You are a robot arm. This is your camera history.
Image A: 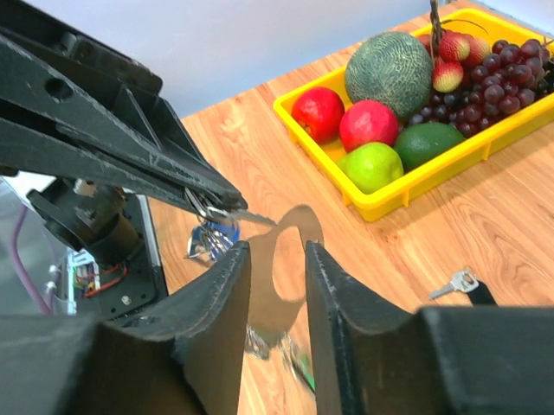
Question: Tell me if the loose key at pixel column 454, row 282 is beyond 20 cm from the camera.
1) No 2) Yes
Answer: 2

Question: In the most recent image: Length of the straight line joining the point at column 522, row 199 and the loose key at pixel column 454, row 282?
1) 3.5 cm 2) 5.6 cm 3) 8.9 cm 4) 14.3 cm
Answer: 4

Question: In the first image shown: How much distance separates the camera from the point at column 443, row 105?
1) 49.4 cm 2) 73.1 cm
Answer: 1

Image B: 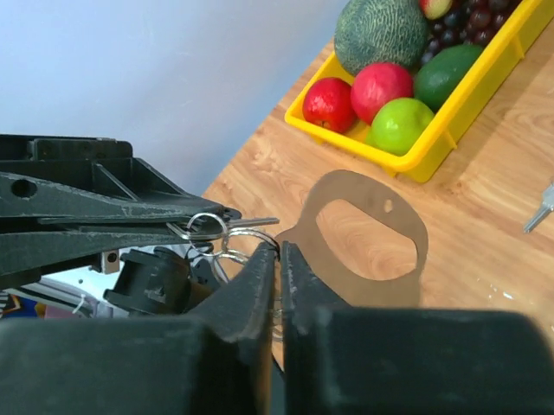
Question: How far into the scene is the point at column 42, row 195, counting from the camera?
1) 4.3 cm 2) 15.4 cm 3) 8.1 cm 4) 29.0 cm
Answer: 2

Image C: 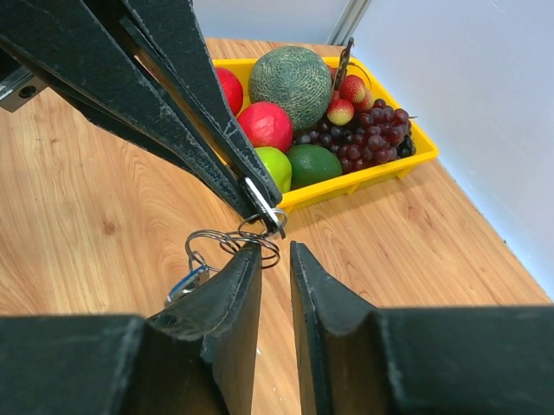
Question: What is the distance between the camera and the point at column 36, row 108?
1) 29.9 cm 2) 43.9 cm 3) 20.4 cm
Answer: 2

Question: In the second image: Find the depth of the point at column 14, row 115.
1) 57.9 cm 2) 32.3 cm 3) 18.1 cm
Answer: 1

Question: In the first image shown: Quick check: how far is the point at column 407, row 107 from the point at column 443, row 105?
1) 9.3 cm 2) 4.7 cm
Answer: 2

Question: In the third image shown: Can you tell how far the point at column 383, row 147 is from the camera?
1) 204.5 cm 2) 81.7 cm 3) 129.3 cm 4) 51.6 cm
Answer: 4

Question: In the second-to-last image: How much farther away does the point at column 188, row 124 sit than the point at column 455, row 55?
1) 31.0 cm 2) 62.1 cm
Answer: 1

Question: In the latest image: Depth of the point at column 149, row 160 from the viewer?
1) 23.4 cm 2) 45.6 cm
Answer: 2

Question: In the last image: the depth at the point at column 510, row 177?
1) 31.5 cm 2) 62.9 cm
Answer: 2

